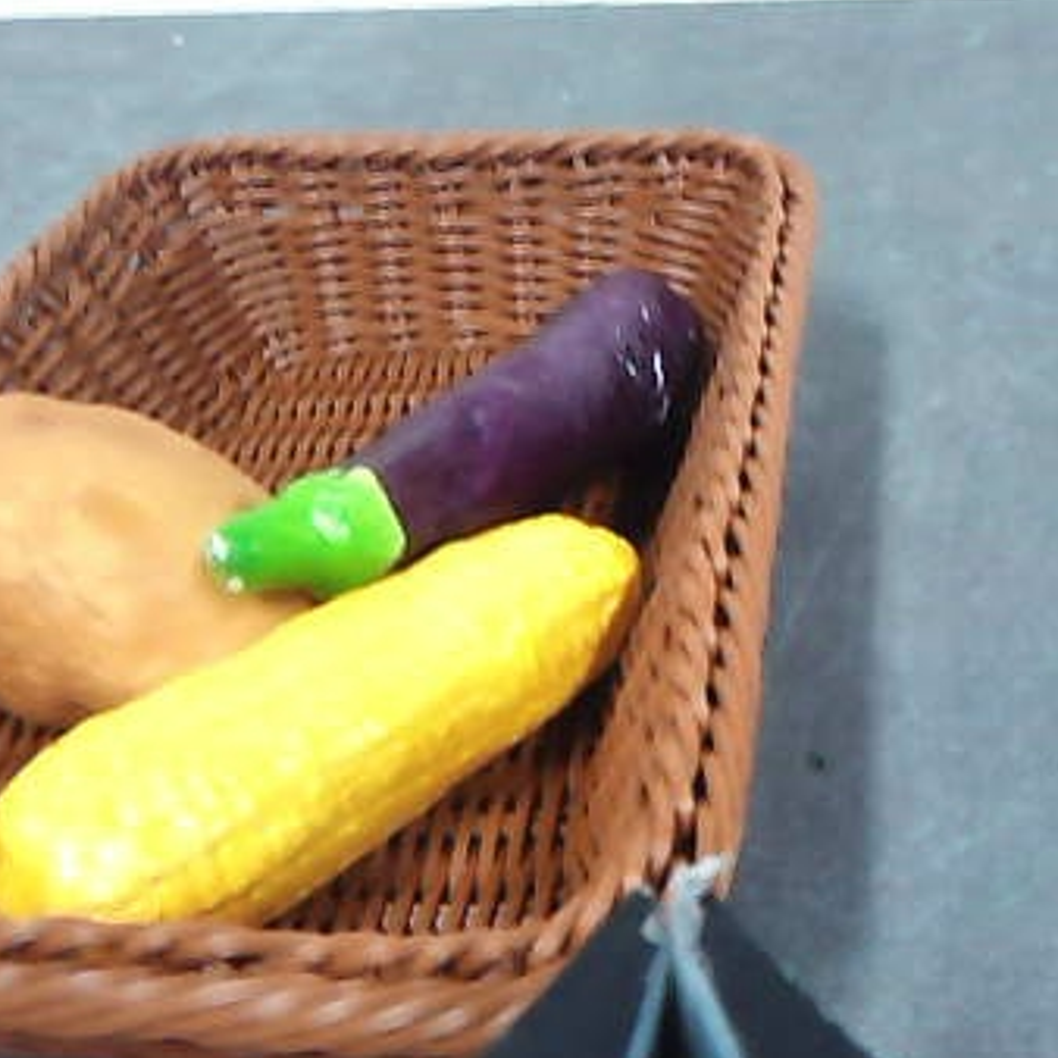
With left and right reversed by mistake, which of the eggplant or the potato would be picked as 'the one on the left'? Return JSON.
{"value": "the eggplant"}

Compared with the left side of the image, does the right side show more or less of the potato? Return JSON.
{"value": "less"}

